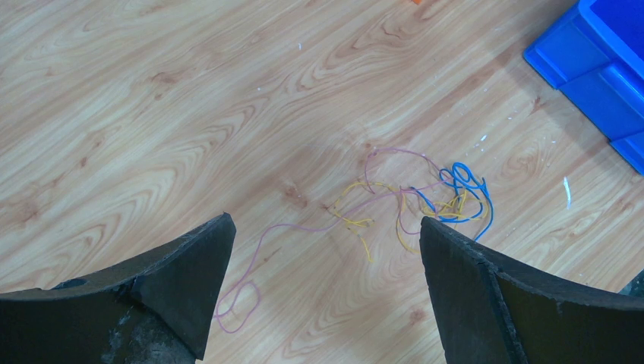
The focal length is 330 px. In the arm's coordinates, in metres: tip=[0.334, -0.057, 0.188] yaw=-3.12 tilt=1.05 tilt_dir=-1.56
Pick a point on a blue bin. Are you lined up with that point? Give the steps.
Blue bin: pixel (586, 53)
Where the gripper would land if it went straight down: (321, 231)
Gap right in the picture ≈ 0.243 m
Gap up in the picture ≈ 0.165 m
Picture right, in the arm's axes = (cos(yaw), sin(yaw)) = (cos(-3.12), sin(-3.12)) = (-1.000, -0.022)
Picture up, in the arm's axes = (-sin(yaw), cos(yaw)) = (0.022, -1.000)
Move = gap right × picture right + gap up × picture up = 0.243 × (-1.000, -0.022) + 0.165 × (0.022, -1.000) = (-0.239, -0.170) m
Target = tip + move = (0.334, -0.057) + (-0.239, -0.170) = (0.095, -0.227) m
Length of the move = √((-0.239)² + (-0.170)²) = 0.293 m
Lined up (within 0.02 m)? 0.293 ≥ 0.02, so no
